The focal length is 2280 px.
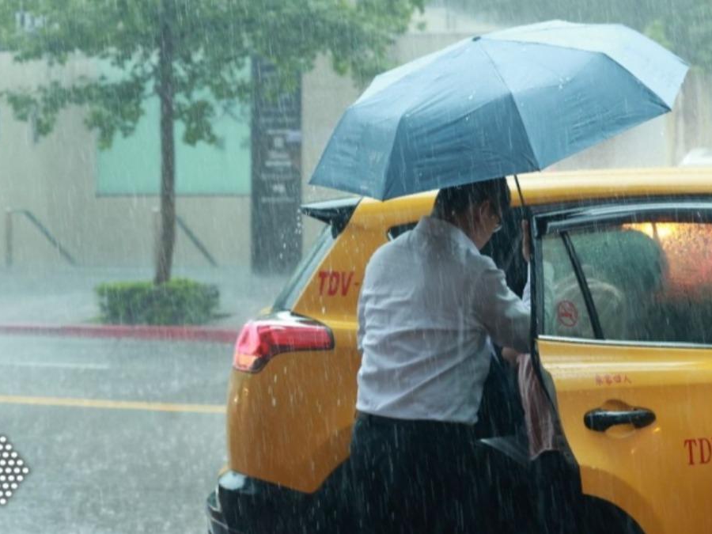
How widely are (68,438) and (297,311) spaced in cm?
796

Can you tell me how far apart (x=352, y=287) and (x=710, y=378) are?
147 centimetres

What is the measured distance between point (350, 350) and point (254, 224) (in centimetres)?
3186

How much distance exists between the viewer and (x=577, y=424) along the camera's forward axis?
6297mm

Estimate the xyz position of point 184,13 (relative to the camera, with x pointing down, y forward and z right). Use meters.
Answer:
(-3.09, 27.77, -2.09)

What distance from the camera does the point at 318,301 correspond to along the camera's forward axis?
7445 millimetres

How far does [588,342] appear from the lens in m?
6.64

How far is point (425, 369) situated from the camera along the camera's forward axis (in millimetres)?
5794

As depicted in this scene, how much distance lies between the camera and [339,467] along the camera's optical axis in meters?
7.10

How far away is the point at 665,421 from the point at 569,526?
52 centimetres

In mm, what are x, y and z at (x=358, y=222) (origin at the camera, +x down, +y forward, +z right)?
(-144, 7432, 9)

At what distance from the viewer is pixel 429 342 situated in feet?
19.0

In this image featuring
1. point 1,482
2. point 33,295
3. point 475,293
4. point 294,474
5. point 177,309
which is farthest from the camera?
point 33,295

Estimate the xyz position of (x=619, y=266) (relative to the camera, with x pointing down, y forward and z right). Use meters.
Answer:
(0.00, 6.72, 0.77)

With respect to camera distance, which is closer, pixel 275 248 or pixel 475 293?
pixel 475 293

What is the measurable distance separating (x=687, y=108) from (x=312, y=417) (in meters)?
32.9

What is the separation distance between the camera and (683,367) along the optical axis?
6388mm

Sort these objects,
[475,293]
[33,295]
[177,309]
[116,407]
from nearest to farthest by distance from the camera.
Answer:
[475,293], [116,407], [177,309], [33,295]

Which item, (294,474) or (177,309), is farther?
(177,309)

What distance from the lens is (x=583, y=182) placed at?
7.02 m

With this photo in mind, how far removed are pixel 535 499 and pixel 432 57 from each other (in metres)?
1.29

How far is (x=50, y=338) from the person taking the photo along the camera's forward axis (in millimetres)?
27498

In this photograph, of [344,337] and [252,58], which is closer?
[344,337]
